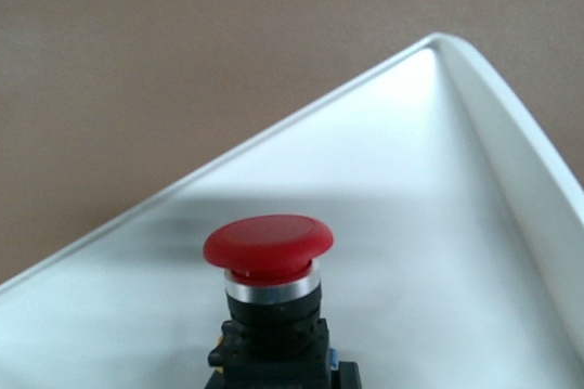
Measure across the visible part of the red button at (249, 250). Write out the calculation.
Real size ≈ 3.9 cm
Endpoints: (204, 250), (325, 250)
Size in pixels = 325 − 204 = 121 px
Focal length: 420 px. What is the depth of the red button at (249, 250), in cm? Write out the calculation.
Depth = focal length × real size / size in pixels = 420 × 3.9 / 121 = 13.5 cm
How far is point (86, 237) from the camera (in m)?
0.237
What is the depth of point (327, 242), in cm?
14.0
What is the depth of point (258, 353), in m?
0.134
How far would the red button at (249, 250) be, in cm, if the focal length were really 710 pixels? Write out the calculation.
Depth = focal length × real size / size in pixels = 710 × 3.9 / 121 = 22.9 cm
